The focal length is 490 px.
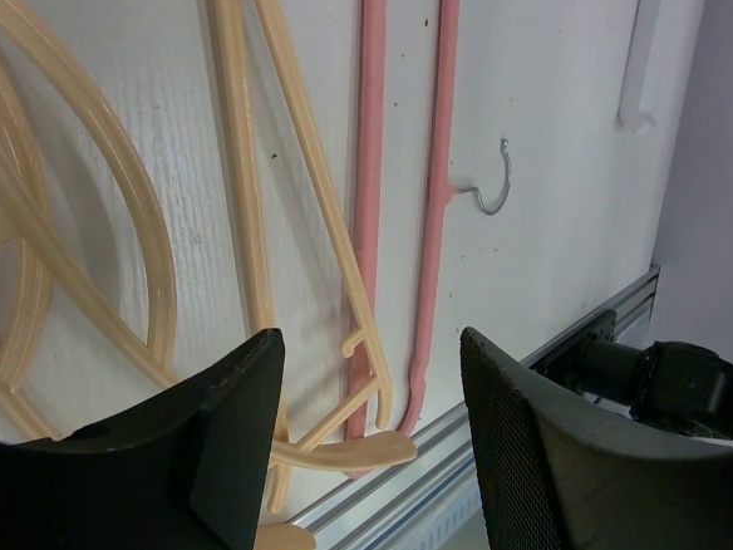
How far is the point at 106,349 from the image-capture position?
0.174 metres

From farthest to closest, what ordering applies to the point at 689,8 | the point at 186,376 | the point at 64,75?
1. the point at 689,8
2. the point at 186,376
3. the point at 64,75

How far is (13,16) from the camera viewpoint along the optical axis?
117 millimetres

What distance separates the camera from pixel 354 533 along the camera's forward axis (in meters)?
0.317

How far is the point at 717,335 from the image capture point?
0.727m

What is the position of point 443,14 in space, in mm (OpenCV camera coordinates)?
(41, -140, 263)

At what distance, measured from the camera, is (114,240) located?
169 millimetres

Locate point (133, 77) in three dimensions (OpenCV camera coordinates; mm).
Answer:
(-77, -66, 161)

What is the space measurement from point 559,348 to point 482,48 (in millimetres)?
320

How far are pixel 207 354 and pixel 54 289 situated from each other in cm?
6.6

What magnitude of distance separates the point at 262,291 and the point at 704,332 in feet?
2.519

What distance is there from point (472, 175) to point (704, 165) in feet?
1.804

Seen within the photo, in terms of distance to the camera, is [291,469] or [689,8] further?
[689,8]

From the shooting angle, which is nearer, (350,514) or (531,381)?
(531,381)

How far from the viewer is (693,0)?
22.65 inches

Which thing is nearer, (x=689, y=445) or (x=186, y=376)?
(x=689, y=445)

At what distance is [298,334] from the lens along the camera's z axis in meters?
0.241

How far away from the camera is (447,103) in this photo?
0.277 m

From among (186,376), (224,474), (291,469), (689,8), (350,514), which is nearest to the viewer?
(224,474)

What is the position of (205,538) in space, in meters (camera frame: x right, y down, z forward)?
(-0.028, 0.045, 0.083)

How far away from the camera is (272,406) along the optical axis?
136 millimetres

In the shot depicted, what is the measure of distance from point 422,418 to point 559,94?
10.68 inches

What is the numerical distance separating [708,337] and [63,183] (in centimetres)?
85.3
